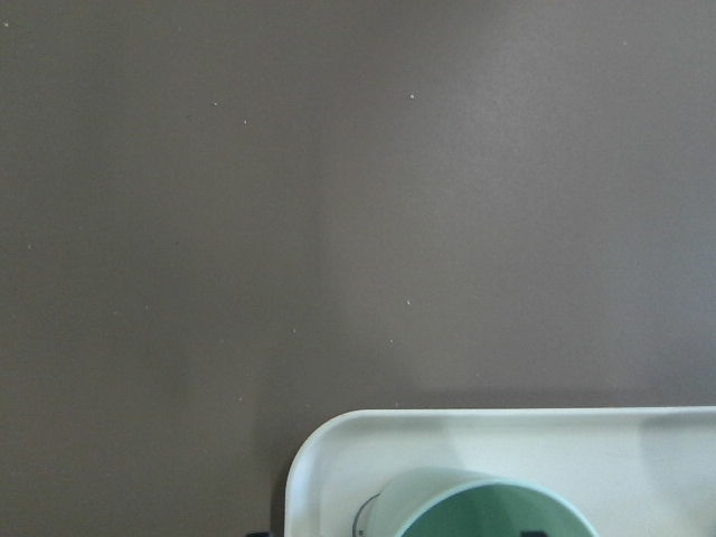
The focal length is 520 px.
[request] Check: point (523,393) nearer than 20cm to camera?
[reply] No.
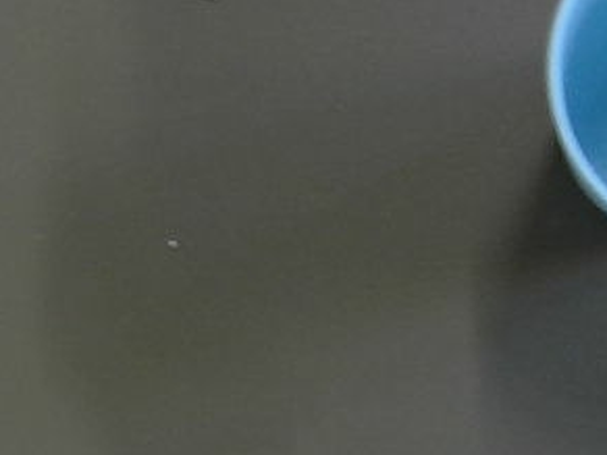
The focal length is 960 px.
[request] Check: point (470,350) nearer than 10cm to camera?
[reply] No.
